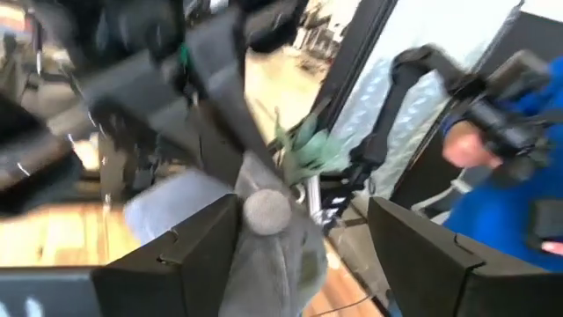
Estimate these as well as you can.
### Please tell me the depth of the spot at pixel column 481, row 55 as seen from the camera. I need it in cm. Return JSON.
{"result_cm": 197.1}

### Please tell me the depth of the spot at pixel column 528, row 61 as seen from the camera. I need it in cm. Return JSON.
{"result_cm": 42.6}

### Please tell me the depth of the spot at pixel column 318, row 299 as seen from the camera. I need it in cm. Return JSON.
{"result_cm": 49.5}

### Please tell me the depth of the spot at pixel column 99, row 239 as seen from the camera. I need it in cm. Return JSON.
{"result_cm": 43.3}

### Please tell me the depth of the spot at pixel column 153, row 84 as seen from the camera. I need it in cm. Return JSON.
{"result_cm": 11.7}

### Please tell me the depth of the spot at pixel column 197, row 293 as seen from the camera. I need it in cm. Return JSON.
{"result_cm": 6.7}

